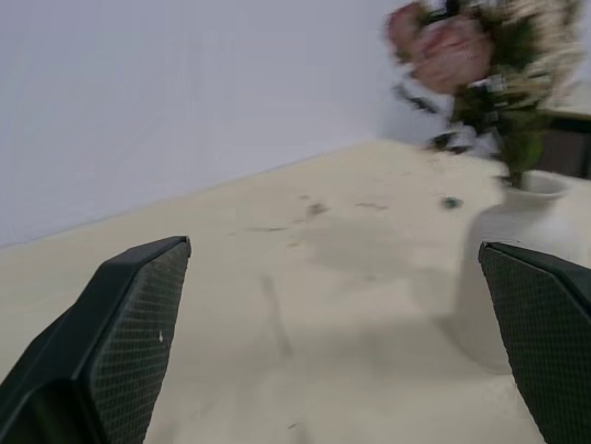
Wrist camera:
Prompt: Which one is closer up, the spot at pixel (138, 250) or the spot at pixel (245, 382)?
Response: The spot at pixel (138, 250)

Prompt: Is it the spot at pixel (267, 354) or the spot at pixel (217, 428) that's farther from the camera?
Response: The spot at pixel (267, 354)

Prompt: i need the depth for the spot at pixel (520, 0)
Response: 235 mm

Prompt: Could you work out the distance between the spot at pixel (138, 250) and the spot at pixel (520, 0)?
Response: 249 mm

Prompt: 40 mm — is the spot at pixel (559, 332) closer than that to the camera? Reply YES or NO.
Response: NO

Prompt: I'd like the distance from the camera to the spot at pixel (387, 340).
Response: 330 mm

Prompt: From the spot at pixel (559, 332), how far is the spot at pixel (217, 428)?
Response: 234 mm

Prompt: For the log: distance between the spot at pixel (245, 382) and the spot at pixel (267, 354)?
Response: 31 mm

